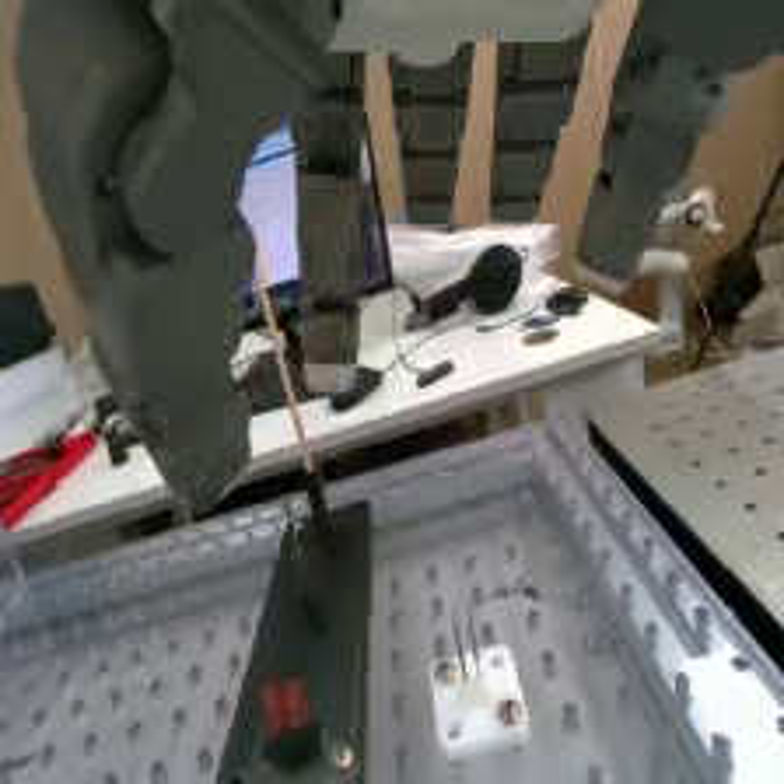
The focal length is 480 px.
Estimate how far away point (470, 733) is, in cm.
20.5
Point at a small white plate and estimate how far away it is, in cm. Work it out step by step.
Location: (481, 705)
Edges: (435, 713), (520, 692)
Apparent size = √((520 - 435)² + (713 - 692)²) = 88 px
Actual size ≈ 3.9 cm
Distance = focal length × actual size / apparent size = 480 × 3.9 / 88 = 21.3 cm
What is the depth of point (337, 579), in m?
0.313
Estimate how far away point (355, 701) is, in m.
0.234
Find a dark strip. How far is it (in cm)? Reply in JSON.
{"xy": [316, 614], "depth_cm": 28.7}
